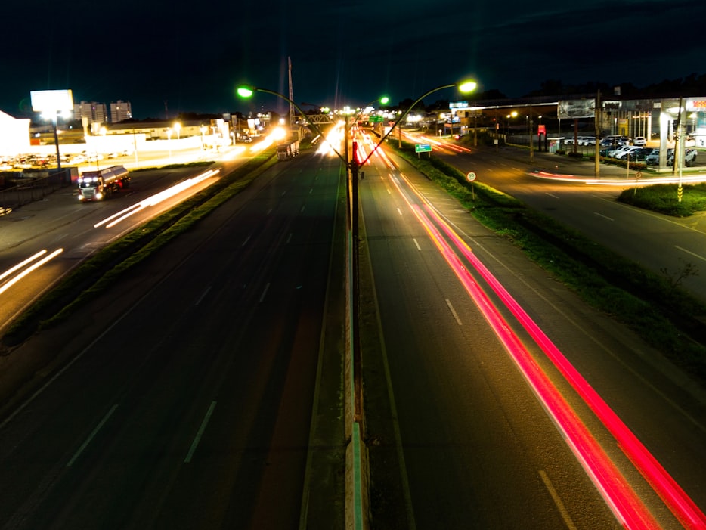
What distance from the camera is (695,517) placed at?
30.1ft

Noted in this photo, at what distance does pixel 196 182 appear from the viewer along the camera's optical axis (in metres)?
61.4

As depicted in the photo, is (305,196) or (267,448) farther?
(305,196)

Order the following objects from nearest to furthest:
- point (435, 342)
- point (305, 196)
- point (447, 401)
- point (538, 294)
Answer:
point (447, 401)
point (435, 342)
point (538, 294)
point (305, 196)

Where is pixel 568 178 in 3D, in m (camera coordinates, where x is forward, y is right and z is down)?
(52.01, 19.16, -7.72)

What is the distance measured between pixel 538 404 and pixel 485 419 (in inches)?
54.4

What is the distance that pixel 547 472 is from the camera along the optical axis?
1052 centimetres

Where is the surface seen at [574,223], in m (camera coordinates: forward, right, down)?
(33.68, 12.74, -2.39)

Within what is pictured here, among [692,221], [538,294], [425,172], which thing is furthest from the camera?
[425,172]

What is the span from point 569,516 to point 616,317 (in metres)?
10.6

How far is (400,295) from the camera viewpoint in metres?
21.5

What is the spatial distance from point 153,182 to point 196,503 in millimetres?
57164

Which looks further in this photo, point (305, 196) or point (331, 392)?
point (305, 196)

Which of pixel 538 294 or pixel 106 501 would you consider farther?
pixel 538 294

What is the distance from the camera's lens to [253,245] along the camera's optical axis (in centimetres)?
3168

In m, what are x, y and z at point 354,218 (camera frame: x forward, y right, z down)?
(17.42, 0.03, -1.37)

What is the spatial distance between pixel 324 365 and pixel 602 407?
6941 millimetres

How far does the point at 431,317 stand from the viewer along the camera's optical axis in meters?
19.2

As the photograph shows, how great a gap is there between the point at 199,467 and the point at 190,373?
4777 millimetres

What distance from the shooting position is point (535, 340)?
16709 millimetres

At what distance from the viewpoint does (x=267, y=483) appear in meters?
10.7

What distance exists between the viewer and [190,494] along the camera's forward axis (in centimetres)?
1047

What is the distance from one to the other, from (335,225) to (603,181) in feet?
82.8
